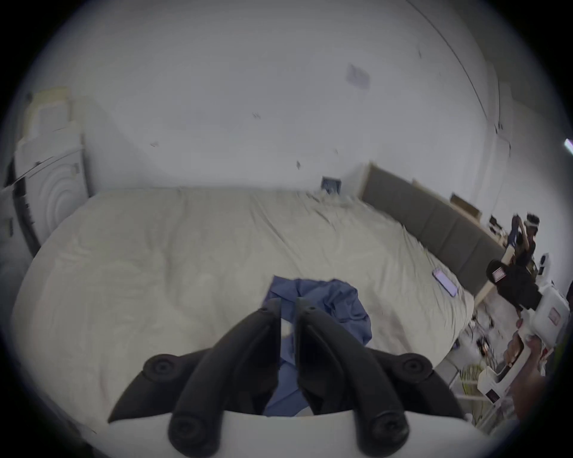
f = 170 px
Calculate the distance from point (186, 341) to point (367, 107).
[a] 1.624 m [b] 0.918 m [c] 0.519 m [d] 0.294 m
a
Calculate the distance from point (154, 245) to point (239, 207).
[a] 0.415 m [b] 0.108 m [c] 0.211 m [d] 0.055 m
a
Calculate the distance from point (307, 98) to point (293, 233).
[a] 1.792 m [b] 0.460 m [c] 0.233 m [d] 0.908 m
d
